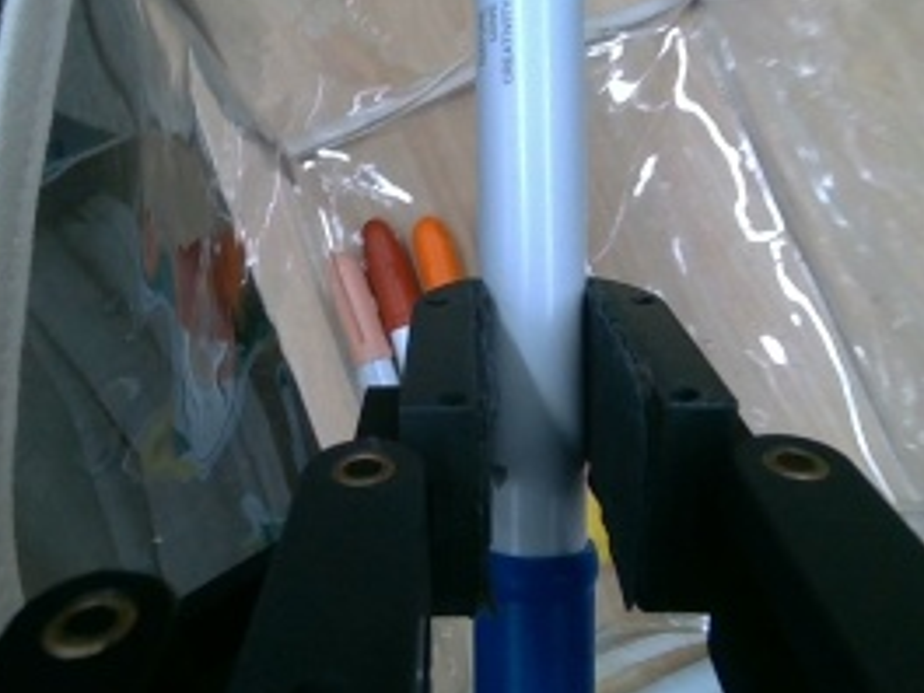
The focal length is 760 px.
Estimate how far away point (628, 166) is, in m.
0.326
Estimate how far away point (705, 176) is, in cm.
32.4
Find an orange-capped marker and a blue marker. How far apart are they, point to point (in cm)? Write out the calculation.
Orange-capped marker: at (439, 260), depth: about 30.4 cm
Blue marker: at (533, 631), depth: about 10.6 cm
Offset across the image: about 6.2 cm
Depth offset = 30.4 - 10.6 = 19.8 cm
Straight-line distance = sqrt(offset across the image^2 + depth offset^2) = sqrt(6.2^2 + 19.8^2) = 20.7 cm
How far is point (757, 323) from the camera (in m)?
0.313
